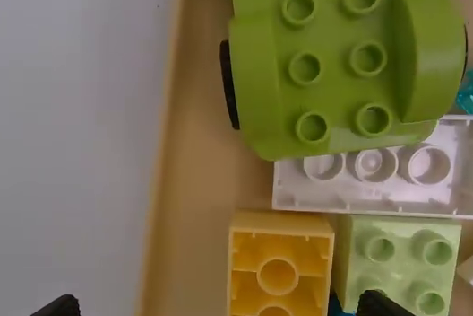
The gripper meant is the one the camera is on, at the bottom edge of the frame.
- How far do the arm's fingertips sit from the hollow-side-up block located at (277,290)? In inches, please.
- 1.2 inches
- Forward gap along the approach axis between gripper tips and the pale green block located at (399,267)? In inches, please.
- 0.9 inches
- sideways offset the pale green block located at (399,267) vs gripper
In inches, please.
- right 2.4 inches
